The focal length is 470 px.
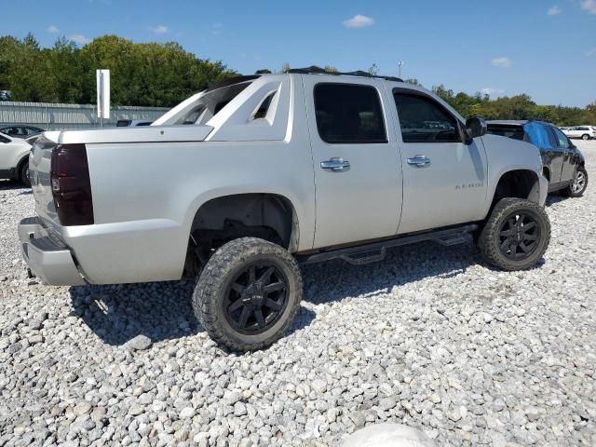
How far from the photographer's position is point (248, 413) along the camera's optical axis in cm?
279

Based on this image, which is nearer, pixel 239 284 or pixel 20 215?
pixel 239 284

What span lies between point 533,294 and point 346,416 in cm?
270

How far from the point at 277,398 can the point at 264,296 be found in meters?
0.77

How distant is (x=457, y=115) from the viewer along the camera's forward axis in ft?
15.2

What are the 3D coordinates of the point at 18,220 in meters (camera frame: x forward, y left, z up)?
(7.49, 4.43, 0.05)

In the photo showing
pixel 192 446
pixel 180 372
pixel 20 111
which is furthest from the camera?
pixel 20 111

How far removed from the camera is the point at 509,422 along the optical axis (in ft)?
8.86

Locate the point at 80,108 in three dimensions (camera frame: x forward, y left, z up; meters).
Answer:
(21.62, 9.93, 5.25)

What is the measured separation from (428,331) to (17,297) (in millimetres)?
3645

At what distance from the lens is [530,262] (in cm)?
513

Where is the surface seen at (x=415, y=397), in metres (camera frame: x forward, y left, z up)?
(2.92, -0.73, -1.07)

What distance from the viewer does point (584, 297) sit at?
449cm

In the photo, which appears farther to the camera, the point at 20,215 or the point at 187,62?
the point at 187,62

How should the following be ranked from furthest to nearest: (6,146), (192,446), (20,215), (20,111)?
(20,111) > (6,146) > (20,215) > (192,446)

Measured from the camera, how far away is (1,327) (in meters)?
3.69

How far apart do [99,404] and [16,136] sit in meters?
12.1

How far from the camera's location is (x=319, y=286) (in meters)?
4.74

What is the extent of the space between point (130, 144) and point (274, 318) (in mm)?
1594

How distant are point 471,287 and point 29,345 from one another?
3.93m

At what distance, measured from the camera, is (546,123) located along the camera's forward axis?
923cm

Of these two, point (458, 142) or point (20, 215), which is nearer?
point (458, 142)

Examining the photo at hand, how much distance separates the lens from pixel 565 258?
5688mm
